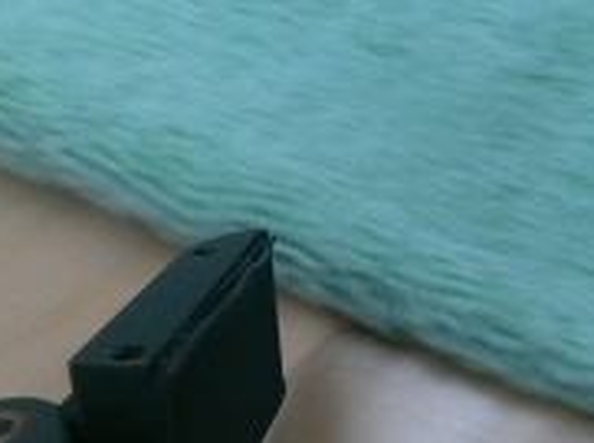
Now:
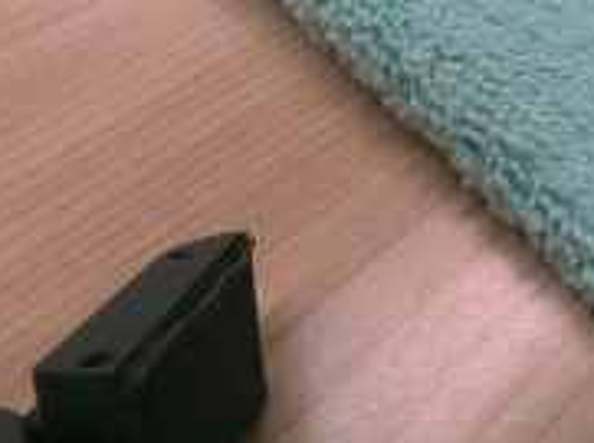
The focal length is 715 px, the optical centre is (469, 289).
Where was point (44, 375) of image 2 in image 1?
on the gripper
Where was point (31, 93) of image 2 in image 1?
out of view
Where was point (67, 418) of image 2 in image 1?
on the gripper
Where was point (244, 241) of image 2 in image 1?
on the gripper
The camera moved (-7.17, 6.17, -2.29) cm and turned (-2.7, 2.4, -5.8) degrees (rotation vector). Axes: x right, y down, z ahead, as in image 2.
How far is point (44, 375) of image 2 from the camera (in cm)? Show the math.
Same point in image 1: it moves with the camera, so can't triangulate
Depth by eye: about 6.2 cm
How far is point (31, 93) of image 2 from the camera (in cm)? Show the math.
Same point in image 1: out of view, so can't triangulate
Depth by eye: about 12.3 cm
